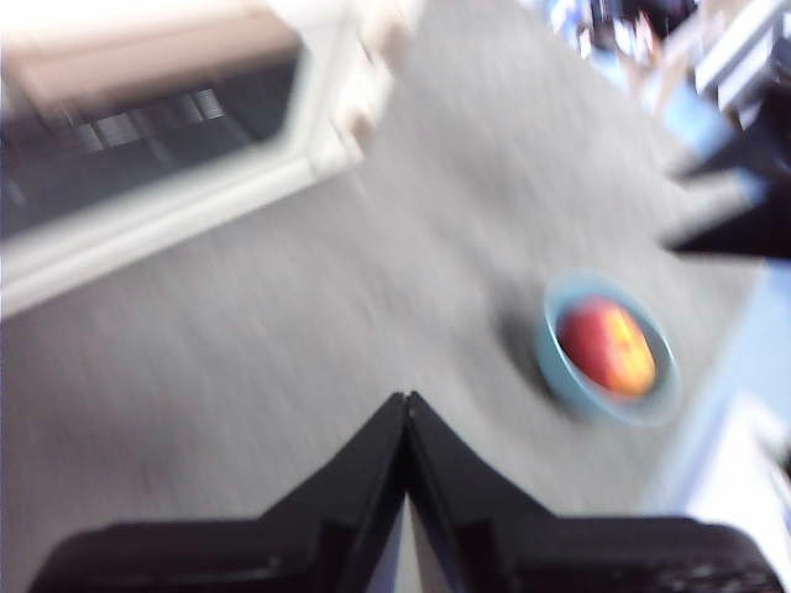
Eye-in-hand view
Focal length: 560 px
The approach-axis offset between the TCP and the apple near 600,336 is 11.6 inches.
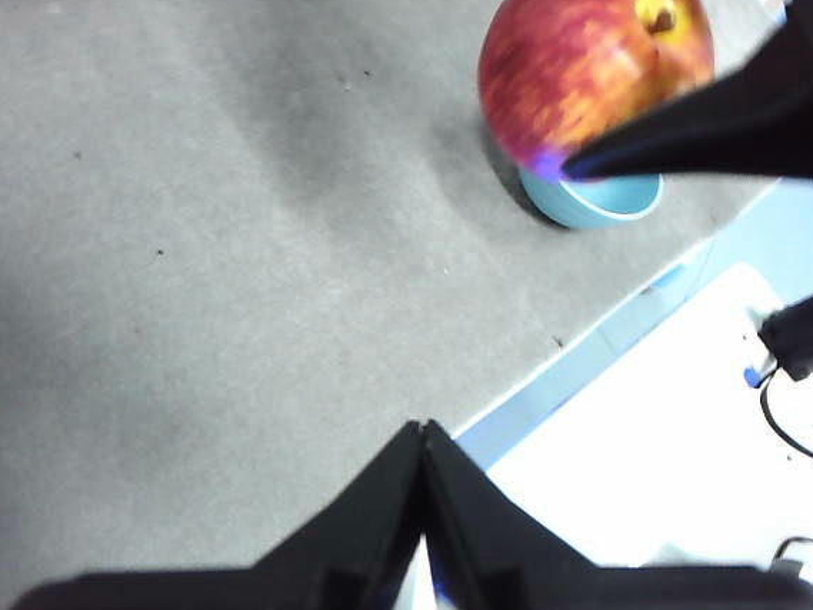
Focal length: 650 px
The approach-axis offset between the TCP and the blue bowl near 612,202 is 15.7 inches.
